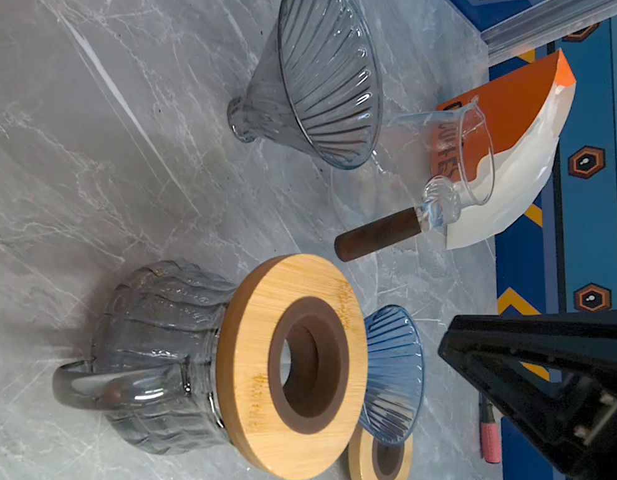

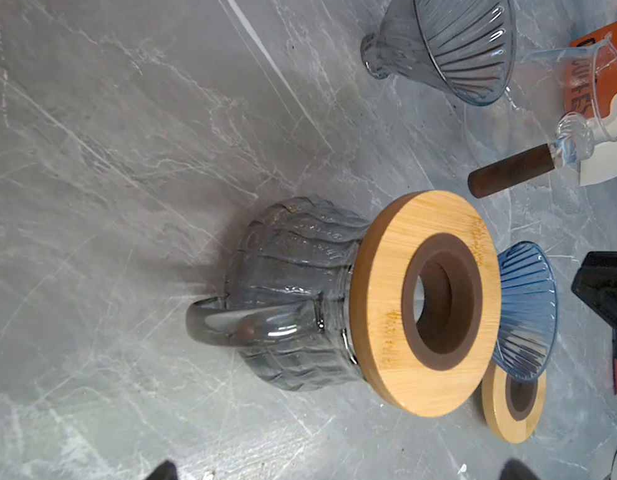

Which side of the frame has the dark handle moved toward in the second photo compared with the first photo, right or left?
Right
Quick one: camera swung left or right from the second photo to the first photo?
Right
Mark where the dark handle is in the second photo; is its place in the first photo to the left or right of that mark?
Left
